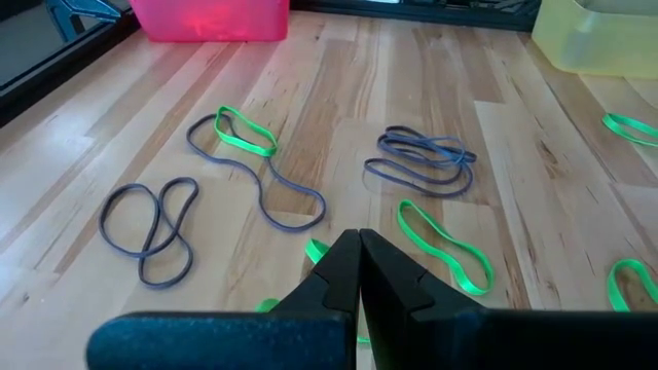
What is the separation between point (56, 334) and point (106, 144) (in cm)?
15.5

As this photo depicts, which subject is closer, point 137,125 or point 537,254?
point 537,254

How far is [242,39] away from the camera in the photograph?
404 millimetres

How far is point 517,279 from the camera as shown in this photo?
0.20 m

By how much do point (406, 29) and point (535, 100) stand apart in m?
0.20

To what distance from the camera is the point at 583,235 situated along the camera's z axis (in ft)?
0.73

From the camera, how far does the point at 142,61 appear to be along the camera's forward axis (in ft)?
1.19

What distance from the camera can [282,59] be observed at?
0.38 metres

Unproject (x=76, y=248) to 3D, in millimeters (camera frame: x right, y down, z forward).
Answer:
(-154, 37, 200)

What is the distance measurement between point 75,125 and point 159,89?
0.261 ft

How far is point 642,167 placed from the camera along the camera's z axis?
10.75 inches

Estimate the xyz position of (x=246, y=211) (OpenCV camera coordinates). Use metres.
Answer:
(-0.057, 0.016, 0.225)

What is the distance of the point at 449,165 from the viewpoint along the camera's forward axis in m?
0.27

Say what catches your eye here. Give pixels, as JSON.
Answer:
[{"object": "green band", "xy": [316, 250]}]

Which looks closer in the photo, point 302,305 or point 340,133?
point 302,305

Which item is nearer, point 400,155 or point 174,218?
point 174,218

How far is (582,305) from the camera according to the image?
7.38 inches

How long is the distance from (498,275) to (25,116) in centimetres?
39.5
